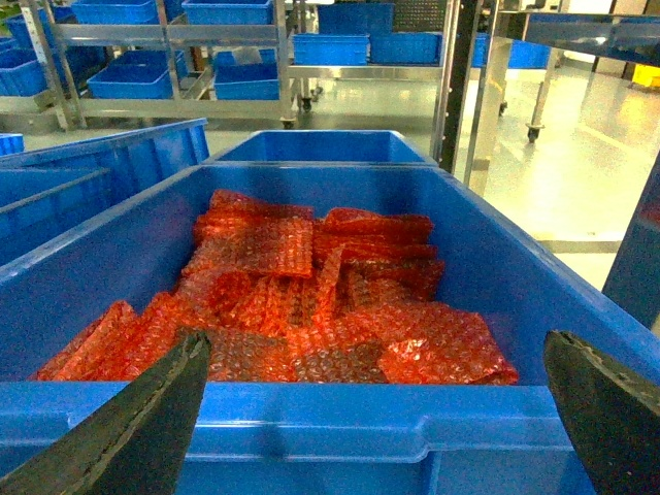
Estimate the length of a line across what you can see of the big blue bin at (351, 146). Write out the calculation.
Actual size ≈ 34.6 cm
Opposite edges: (237, 144), (415, 148)
Size in pixels = √((415 − 237)² + (148 − 144)²) = 178 px
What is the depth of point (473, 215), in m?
0.40
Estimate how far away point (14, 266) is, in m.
0.26
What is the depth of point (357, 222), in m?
0.50
